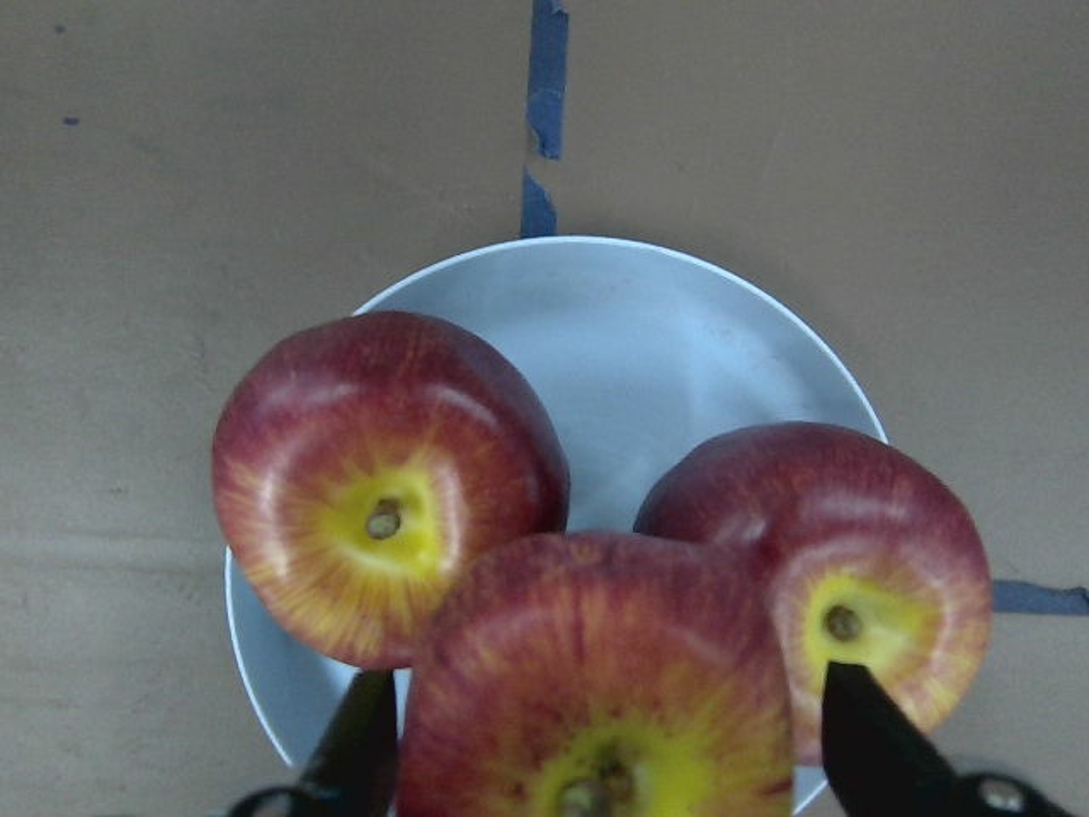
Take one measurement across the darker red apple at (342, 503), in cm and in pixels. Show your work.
Physical size ≈ 6.8 cm
Opposite edges: (252, 584), (505, 359)
Size in pixels = √((505 − 252)² + (584 − 359)²) = 339 px
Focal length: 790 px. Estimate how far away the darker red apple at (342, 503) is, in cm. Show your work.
Distance = focal length × physical size / size in pixels = 790 × 6.8 / 339 = 15.8 cm
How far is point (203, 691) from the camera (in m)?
0.230
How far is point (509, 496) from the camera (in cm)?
15.7
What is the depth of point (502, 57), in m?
0.212
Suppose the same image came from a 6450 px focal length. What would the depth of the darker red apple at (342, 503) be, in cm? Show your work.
Distance = focal length × physical size / size in pixels = 6450 × 6.8 / 339 = 129.4 cm
